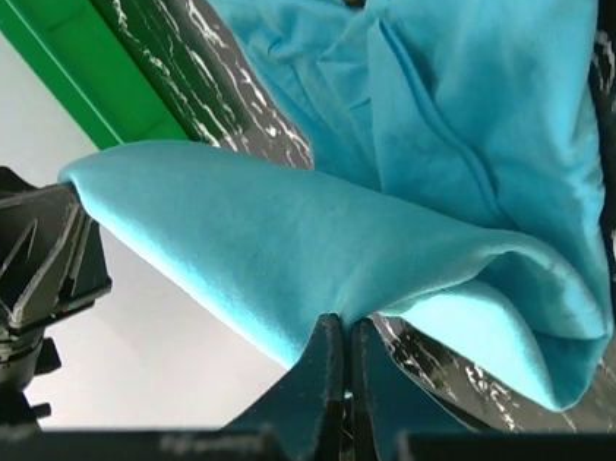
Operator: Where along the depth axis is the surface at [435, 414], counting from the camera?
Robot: 0.080 metres.
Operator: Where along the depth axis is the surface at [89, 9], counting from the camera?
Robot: 0.558 metres.
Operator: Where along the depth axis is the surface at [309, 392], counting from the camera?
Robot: 0.090 metres.
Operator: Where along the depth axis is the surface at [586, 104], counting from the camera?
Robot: 0.170 metres.
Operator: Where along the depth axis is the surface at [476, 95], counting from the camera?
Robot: 0.199 metres.
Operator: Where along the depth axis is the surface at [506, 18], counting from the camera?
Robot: 0.168 metres.
